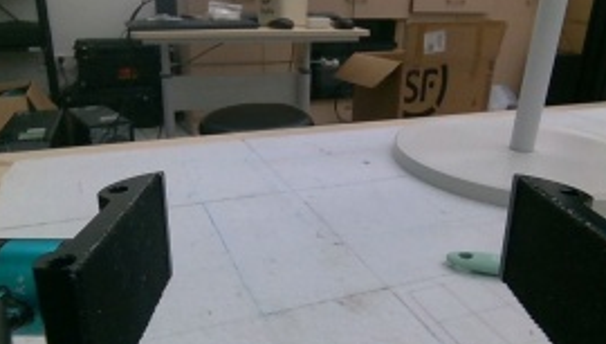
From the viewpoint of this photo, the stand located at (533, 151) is 0.41 metres away.
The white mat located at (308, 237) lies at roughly 0.28 metres from the camera.
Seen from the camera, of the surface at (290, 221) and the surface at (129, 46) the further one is the surface at (129, 46).
